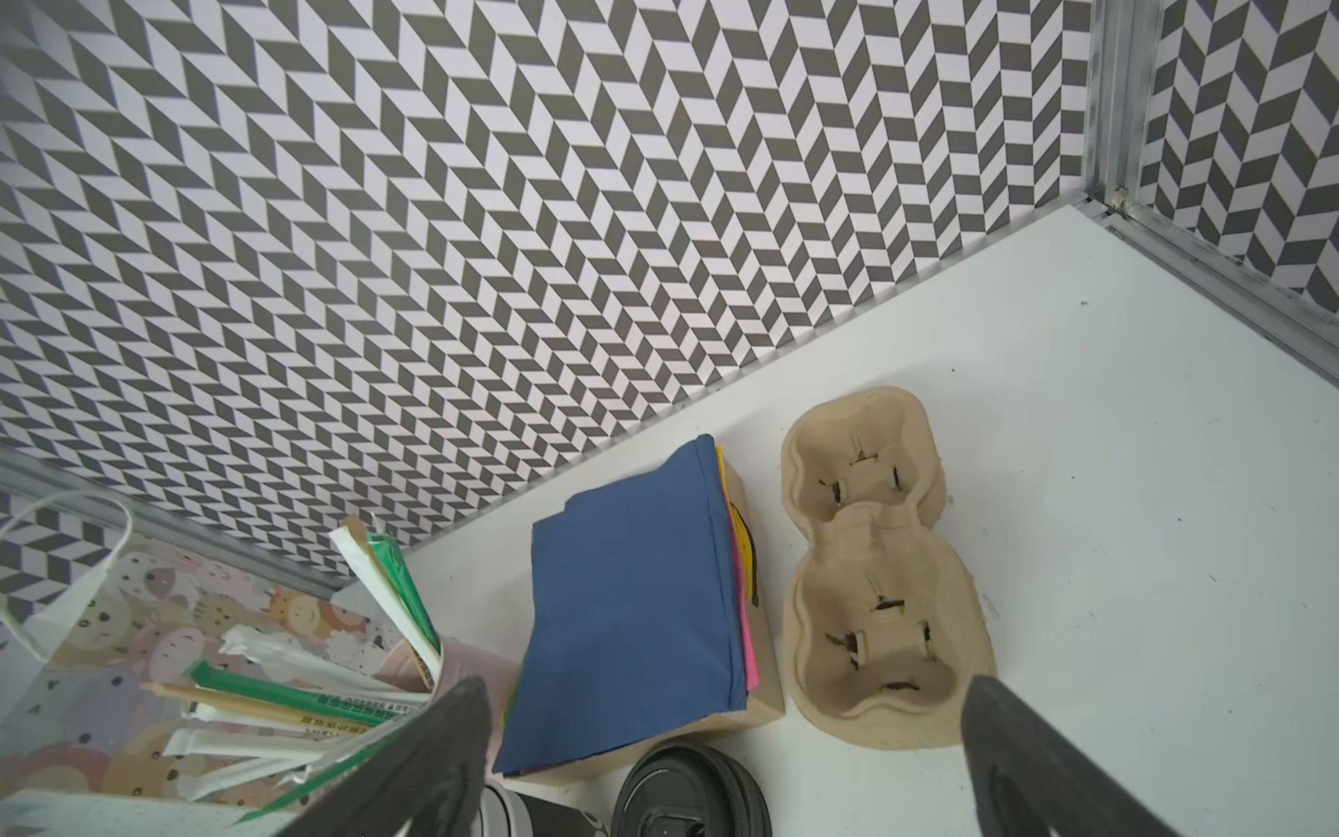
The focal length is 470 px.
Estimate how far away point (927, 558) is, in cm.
25.7
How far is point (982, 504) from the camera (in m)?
0.325
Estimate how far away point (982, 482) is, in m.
0.333
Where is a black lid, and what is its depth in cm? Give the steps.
Location: (690, 794)
Opposite edges: (622, 787), (757, 787)
Size in the image = 757 − 622 = 135 px
True size ≈ 8.3 cm
Depth = focal length × true size / size in the image = 470 × 8.3 / 135 = 28.9 cm
